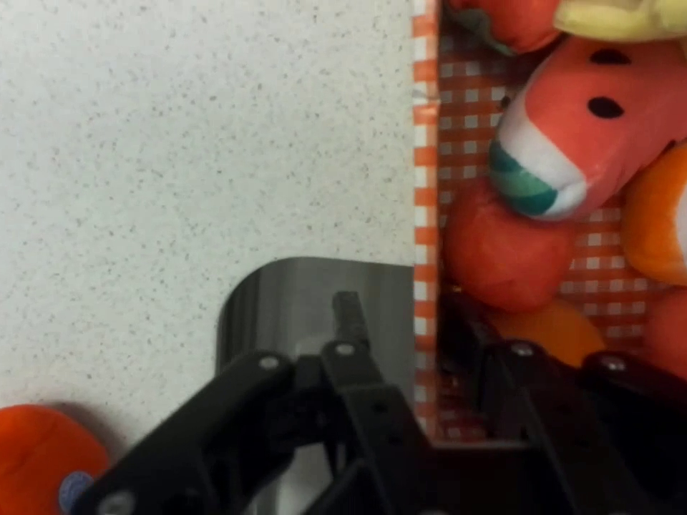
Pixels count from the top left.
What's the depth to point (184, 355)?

Roughly 26.7 centimetres

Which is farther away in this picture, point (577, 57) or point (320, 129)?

Point (320, 129)

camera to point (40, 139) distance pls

Roughly 23.6 centimetres

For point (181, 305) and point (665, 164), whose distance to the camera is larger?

Point (181, 305)

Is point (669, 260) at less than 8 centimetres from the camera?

No

